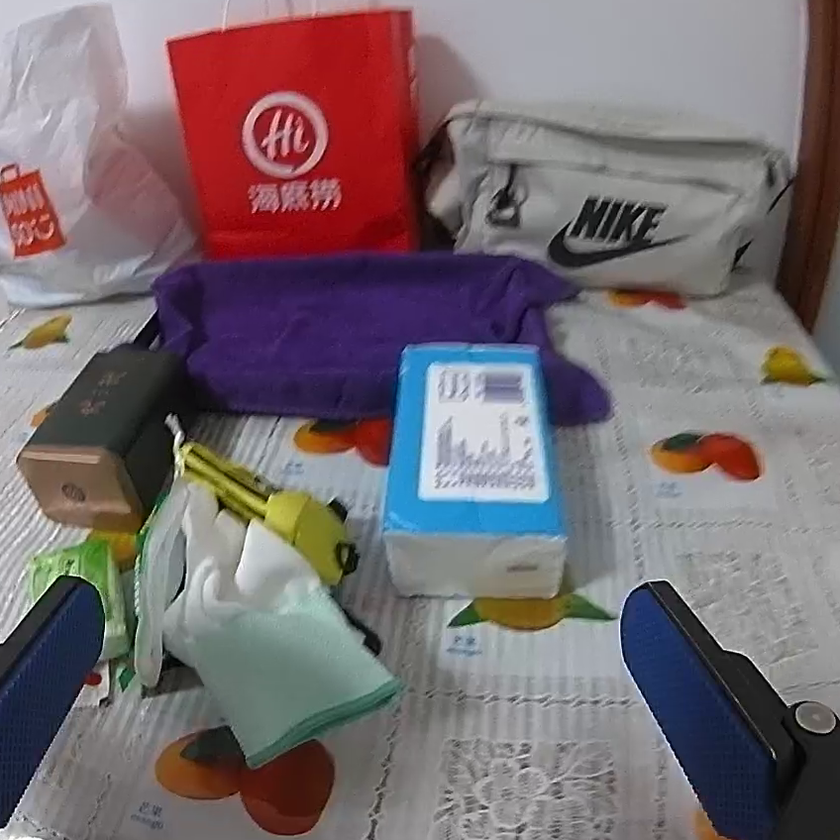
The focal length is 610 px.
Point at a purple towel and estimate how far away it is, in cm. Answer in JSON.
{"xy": [281, 335], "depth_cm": 53.9}
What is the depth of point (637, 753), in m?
0.23
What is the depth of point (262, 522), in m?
0.26
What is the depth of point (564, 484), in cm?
37.2
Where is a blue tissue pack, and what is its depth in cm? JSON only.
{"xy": [474, 522], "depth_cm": 28.1}
